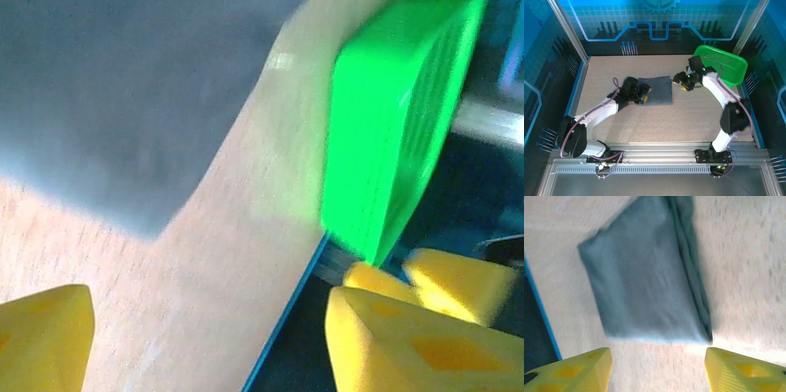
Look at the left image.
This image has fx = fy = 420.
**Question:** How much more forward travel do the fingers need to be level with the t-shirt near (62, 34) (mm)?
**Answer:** 118 mm

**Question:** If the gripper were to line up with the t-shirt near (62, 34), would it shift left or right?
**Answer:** Left

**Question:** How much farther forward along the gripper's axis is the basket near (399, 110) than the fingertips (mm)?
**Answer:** 326 mm

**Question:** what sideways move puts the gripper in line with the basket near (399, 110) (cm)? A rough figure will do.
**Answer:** Right 19 cm

